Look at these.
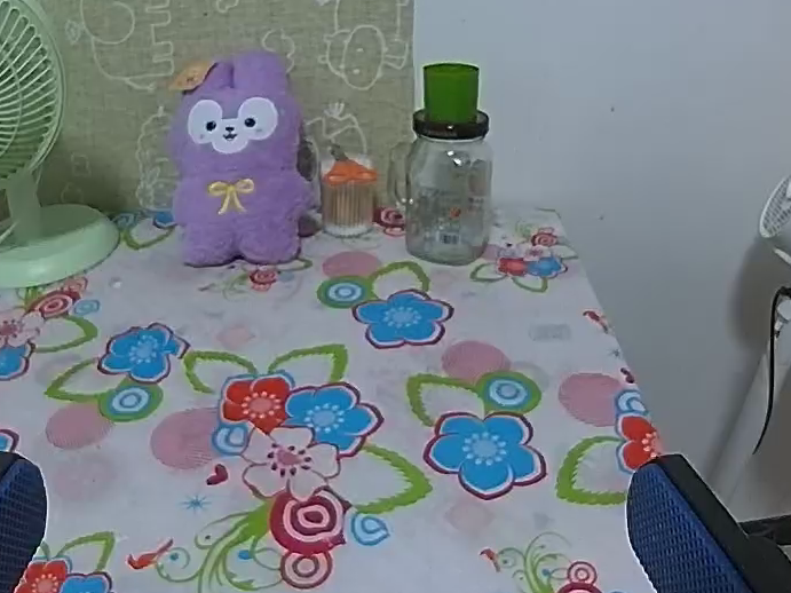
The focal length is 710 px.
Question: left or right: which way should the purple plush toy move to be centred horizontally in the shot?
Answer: Right.

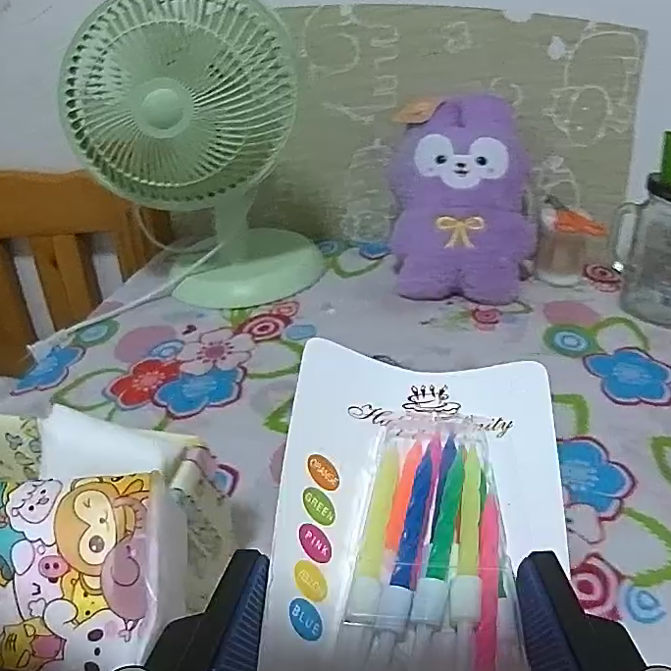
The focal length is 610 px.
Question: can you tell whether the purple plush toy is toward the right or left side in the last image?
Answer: Right.

